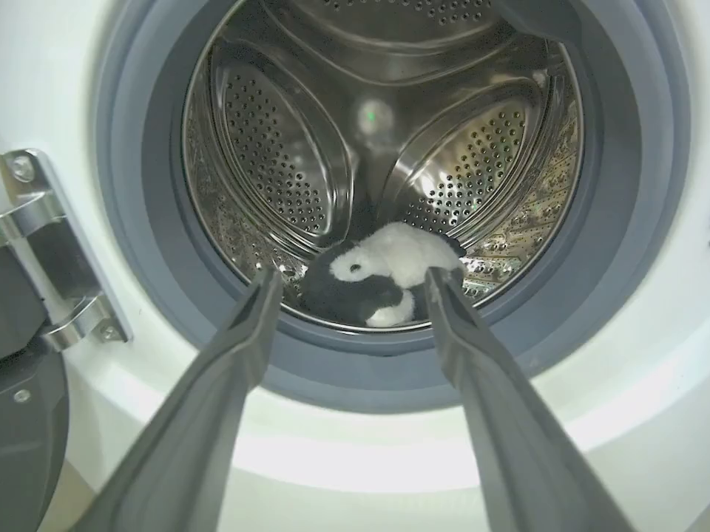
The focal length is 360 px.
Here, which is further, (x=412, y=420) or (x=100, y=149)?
(x=412, y=420)

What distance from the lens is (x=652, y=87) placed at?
16.5 cm

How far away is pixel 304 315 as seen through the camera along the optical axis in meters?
0.37

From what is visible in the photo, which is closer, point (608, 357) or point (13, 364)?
point (13, 364)

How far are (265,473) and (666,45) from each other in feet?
1.32

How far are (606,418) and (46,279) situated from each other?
41.6 cm

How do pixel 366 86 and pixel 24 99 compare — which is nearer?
pixel 24 99

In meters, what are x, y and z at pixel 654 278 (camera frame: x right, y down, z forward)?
(0.192, 0.009, 0.224)

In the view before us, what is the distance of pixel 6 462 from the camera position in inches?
8.52

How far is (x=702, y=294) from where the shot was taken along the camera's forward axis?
227 millimetres

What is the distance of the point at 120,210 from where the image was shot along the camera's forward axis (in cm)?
21.8

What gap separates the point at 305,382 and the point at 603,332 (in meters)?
0.22

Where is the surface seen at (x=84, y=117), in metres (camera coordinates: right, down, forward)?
(-0.149, -0.082, 0.193)

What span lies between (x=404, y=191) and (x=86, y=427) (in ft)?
1.66

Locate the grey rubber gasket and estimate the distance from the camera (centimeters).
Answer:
[134, 185], 21.0 centimeters

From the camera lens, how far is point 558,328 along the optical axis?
0.816 ft

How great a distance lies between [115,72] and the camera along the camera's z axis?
17.9 cm

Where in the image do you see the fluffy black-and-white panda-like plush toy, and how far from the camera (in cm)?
(393, 254), 46.0 cm

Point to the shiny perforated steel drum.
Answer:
(275, 148)

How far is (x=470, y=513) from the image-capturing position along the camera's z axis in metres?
0.34
